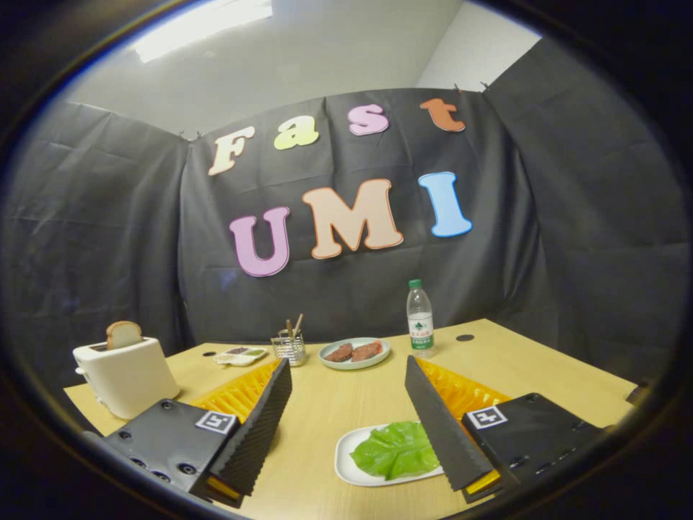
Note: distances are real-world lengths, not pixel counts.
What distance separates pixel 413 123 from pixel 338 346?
1189 millimetres

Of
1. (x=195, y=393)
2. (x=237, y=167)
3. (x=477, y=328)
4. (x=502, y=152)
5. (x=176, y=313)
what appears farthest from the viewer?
(x=237, y=167)

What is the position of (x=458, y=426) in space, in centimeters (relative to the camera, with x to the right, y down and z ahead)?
(4.3, 7.2, 6.0)

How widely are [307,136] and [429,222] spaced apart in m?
0.765

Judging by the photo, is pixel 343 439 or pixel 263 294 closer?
pixel 343 439

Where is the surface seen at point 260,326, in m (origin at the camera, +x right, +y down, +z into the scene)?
(-0.386, 0.340, 0.975)

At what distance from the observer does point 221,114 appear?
116.6 cm

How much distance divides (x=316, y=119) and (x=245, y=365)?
4.291 ft

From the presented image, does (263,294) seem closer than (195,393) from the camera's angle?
No

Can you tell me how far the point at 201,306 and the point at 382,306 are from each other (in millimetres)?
878

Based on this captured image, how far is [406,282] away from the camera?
91.5 cm

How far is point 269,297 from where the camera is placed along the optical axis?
0.984 metres

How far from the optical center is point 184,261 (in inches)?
40.92

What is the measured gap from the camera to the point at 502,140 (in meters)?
0.827

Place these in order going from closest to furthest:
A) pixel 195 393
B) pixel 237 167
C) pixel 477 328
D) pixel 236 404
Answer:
pixel 236 404 → pixel 195 393 → pixel 477 328 → pixel 237 167

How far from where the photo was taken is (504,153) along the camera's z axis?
0.822 meters

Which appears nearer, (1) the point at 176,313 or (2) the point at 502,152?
(2) the point at 502,152

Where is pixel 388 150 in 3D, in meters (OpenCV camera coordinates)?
(0.186, -0.578, 0.969)

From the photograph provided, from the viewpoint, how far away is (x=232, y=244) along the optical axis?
103.6 centimetres

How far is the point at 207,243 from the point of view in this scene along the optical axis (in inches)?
41.20

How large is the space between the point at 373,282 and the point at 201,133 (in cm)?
160.0

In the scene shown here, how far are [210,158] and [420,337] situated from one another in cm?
148.1

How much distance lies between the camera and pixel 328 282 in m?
0.956
